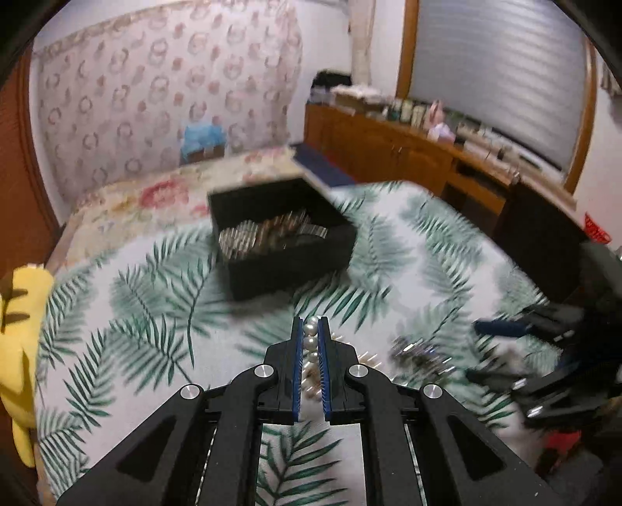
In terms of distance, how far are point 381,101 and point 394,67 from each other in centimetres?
45.7

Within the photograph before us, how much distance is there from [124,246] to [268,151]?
124.5 cm

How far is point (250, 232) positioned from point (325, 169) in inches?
39.93

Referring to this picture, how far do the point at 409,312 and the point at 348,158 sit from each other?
1768 millimetres

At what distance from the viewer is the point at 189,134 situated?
5.111 ft

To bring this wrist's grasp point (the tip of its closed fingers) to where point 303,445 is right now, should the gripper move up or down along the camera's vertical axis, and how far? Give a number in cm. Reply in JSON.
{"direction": "down", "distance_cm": 9.2}

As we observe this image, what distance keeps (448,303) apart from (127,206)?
120.9cm

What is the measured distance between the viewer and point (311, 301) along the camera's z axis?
8.92 inches

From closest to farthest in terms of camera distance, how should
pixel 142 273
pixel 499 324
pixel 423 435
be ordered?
pixel 423 435 → pixel 499 324 → pixel 142 273

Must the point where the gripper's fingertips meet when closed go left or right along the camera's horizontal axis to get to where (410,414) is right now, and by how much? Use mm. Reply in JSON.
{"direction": "right", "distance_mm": 33}

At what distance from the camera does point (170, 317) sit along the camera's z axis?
19.6 cm

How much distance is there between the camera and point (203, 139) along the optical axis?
1.592 m

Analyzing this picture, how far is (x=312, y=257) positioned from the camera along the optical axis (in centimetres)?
21.9

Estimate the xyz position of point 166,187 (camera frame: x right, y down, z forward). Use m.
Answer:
(-0.700, -0.379, 0.970)

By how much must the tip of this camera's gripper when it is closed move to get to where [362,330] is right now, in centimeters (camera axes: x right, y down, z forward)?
(4.7, 2.4, 7.6)

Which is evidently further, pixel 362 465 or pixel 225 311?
pixel 225 311

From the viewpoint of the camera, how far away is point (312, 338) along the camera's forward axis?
119 mm

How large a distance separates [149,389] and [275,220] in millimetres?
222

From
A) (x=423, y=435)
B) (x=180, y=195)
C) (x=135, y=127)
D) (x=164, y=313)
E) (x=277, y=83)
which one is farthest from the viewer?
(x=277, y=83)

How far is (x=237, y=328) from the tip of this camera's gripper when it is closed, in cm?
9.5

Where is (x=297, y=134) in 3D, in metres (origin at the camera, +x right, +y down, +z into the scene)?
(-0.128, -1.268, 2.083)

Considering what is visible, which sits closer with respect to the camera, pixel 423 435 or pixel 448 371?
pixel 423 435

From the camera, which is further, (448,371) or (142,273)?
(142,273)

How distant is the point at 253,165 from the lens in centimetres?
117.0

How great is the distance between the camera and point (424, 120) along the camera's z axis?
131.8cm

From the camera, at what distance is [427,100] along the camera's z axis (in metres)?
1.363

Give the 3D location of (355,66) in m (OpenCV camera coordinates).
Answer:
(0.389, -1.741, 1.537)
